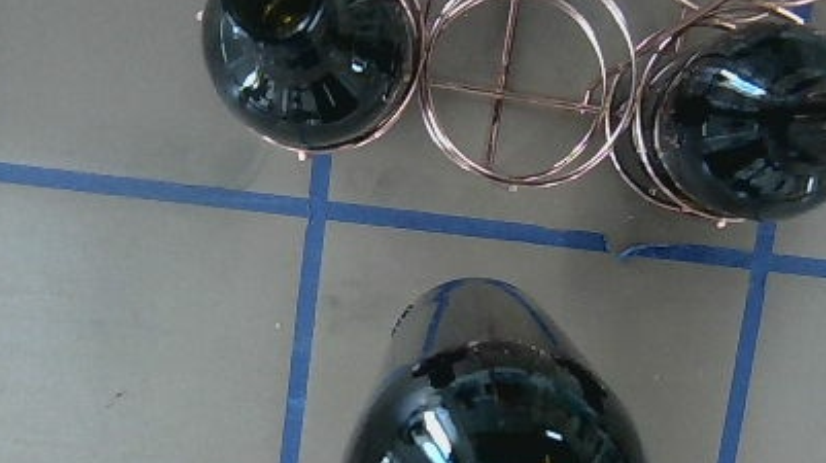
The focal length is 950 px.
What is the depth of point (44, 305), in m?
0.495
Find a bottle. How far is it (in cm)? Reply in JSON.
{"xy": [307, 21], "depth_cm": 23.4}
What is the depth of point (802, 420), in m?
0.525
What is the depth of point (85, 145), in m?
0.485
